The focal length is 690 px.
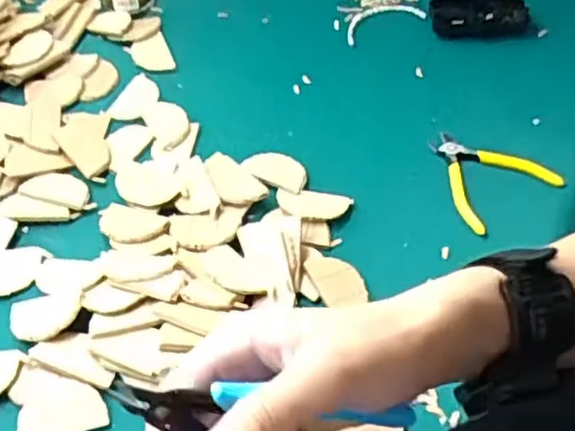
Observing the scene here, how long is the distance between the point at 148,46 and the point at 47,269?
0.323 meters

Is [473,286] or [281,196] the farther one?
[281,196]

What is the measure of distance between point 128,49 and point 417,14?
34.0cm

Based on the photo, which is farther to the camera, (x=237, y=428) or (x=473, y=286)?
(x=473, y=286)

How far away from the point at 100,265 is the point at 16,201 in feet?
0.410

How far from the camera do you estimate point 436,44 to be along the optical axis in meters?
0.795

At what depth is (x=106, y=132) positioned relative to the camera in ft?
2.354

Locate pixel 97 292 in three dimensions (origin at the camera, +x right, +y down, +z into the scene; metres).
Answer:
(-0.161, 0.065, 0.567)

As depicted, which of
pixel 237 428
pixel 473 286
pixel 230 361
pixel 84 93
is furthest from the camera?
pixel 84 93

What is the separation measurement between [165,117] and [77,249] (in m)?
0.183

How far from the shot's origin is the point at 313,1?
858 millimetres

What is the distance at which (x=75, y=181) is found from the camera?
0.669m

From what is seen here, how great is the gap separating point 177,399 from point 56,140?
523 mm

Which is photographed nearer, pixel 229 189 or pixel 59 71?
pixel 229 189

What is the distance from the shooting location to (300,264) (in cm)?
60.6

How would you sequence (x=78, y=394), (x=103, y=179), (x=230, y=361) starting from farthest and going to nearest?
(x=103, y=179) → (x=78, y=394) → (x=230, y=361)

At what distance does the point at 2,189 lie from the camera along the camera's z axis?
25.83 inches

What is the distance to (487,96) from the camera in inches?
33.64

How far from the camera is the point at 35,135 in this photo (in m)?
0.695

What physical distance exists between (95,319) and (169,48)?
378mm

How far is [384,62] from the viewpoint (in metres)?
0.808

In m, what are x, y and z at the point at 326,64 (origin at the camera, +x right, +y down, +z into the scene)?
(0.045, -0.176, 0.817)

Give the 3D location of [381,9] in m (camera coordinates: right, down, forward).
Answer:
(0.112, -0.247, 0.847)
